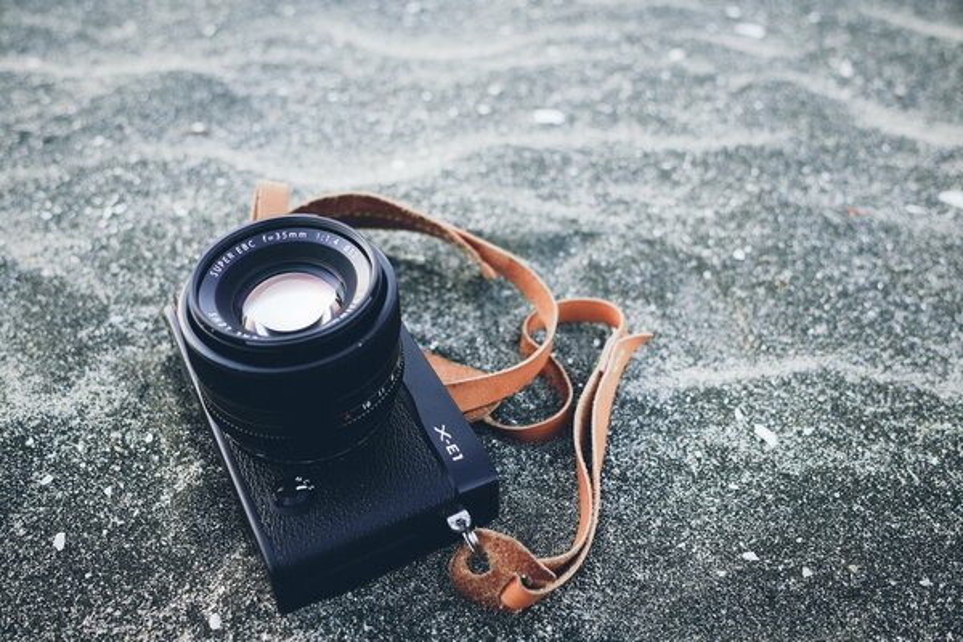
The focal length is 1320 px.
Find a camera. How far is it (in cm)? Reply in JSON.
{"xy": [326, 408], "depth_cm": 36.7}
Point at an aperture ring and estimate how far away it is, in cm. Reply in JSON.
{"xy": [336, 421], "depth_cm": 37.2}
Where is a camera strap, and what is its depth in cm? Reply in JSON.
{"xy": [488, 390], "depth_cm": 44.2}
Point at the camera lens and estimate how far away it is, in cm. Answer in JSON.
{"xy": [294, 337], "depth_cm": 35.6}
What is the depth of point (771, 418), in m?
0.464
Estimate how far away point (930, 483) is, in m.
0.446
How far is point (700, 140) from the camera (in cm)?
58.2
